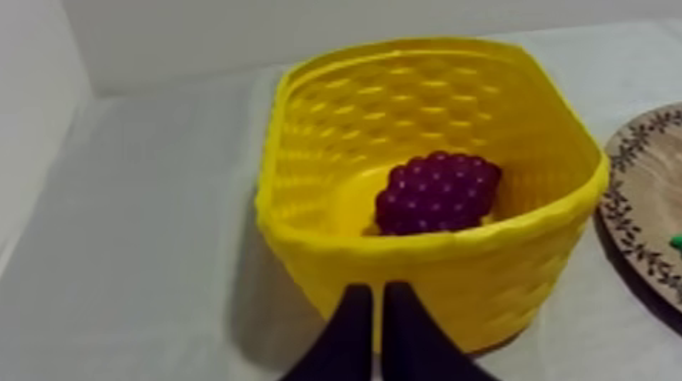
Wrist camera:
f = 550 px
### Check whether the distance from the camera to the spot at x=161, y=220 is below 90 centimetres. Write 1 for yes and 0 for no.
1

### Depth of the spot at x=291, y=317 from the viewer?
36.7 centimetres

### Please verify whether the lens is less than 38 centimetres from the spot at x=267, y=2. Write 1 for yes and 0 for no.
0

